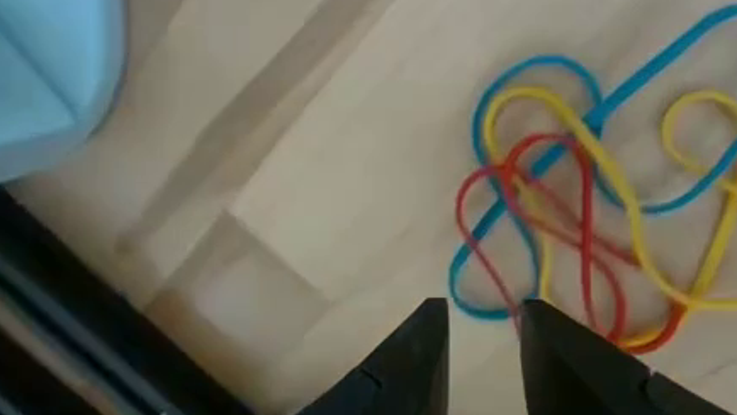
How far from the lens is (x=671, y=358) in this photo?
0.517ft

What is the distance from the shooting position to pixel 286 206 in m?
0.178

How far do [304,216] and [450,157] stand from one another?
0.051 metres

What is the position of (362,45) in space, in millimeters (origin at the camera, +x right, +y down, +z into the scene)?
(-1, -46, 158)

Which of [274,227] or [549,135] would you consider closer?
[549,135]

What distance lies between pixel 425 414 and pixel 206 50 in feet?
0.459

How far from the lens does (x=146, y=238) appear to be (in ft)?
0.645

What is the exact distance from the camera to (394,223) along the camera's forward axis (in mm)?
170

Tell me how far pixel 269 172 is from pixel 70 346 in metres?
0.094

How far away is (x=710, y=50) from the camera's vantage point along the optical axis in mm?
133

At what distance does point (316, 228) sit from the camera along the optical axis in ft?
0.584

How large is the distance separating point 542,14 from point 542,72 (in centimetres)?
1.5

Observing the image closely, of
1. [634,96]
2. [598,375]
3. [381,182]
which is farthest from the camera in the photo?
[381,182]

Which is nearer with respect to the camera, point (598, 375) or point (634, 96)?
point (598, 375)

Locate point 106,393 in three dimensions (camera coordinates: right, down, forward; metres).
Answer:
(-0.091, 0.065, 0.197)

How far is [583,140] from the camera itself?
146 mm

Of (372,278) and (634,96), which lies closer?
(634,96)

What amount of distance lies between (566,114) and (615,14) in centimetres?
2.8

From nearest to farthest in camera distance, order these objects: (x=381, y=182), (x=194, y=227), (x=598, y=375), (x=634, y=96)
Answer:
(x=598, y=375)
(x=634, y=96)
(x=381, y=182)
(x=194, y=227)

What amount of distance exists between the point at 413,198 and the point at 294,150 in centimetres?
3.9

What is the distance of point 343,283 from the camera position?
18.1 centimetres

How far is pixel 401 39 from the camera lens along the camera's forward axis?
6.07 inches

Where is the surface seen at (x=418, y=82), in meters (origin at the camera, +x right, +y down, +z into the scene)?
(0.014, -0.035, 0.156)
